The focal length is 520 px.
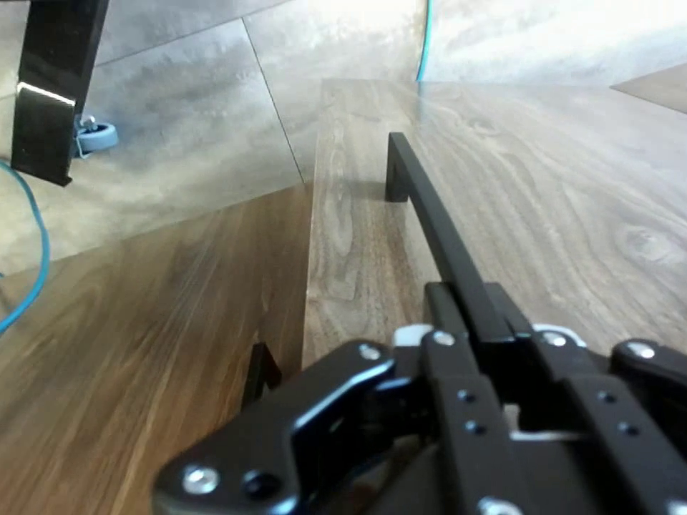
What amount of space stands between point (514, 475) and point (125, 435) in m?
0.394

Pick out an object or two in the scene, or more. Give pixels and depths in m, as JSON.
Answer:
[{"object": "handle", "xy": [435, 222], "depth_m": 0.210}]

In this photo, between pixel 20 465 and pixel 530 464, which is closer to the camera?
pixel 530 464

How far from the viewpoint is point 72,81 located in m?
0.692

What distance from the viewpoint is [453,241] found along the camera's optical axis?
0.190 meters

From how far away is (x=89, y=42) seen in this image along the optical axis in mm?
671

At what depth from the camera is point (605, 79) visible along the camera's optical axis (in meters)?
0.849

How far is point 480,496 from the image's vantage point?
70 millimetres

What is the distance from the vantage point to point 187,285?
0.612 metres

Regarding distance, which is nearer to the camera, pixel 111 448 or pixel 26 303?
pixel 111 448

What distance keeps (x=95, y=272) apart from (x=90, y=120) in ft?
0.794

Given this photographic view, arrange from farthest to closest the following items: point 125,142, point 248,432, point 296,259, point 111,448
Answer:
1. point 125,142
2. point 296,259
3. point 111,448
4. point 248,432

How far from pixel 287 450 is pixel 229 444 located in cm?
1.0

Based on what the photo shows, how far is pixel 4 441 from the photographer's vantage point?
0.451 meters

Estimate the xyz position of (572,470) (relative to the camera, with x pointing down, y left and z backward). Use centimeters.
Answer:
(3.6, -3.8, -8.6)

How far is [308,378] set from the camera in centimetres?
11.1

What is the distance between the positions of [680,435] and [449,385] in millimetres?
51

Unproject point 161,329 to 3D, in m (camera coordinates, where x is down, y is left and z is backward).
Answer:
(0.073, 0.183, -0.540)
